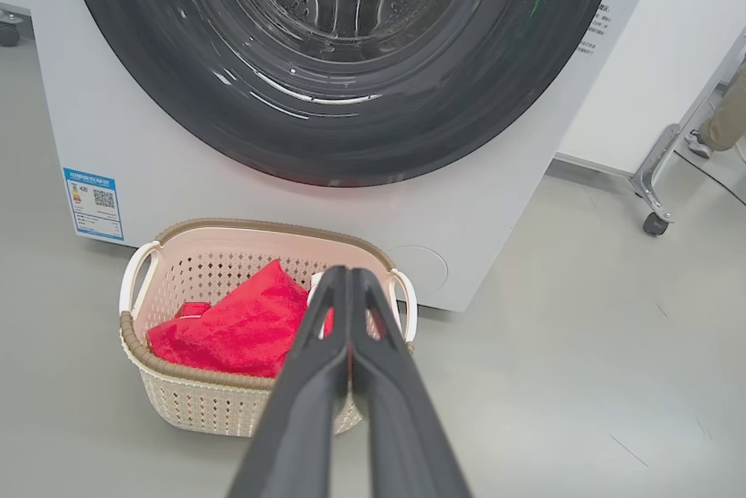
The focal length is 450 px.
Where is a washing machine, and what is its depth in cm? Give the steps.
Location: (325, 47)
Opposite edges: (47, 97), (582, 97)
Apparent size = 582 − 47 = 535 px
True size ≈ 56.2 cm
Distance from the camera = focal length × true size ÷ apparent size = 450 × 56.2 ÷ 535 = 47.3 cm
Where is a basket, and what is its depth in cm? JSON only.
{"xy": [204, 257], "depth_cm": 47.8}
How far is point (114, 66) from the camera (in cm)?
45.1
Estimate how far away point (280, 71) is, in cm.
44.3
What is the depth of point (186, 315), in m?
0.464
